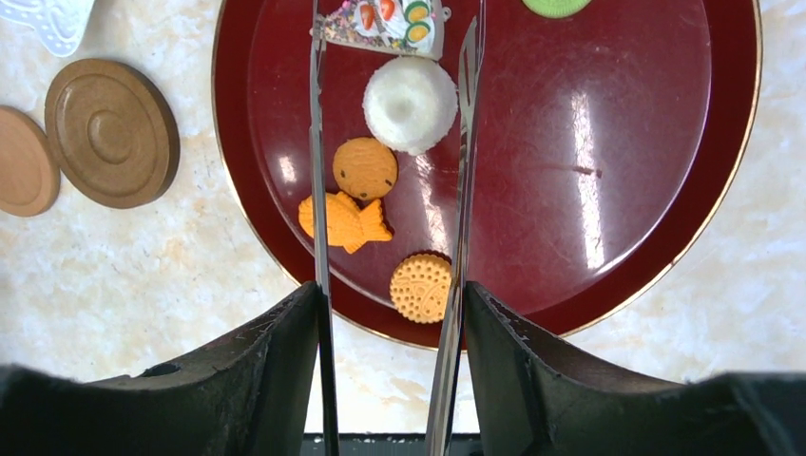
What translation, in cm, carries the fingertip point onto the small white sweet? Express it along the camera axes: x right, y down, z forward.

(0.8, -9.6, 7.9)

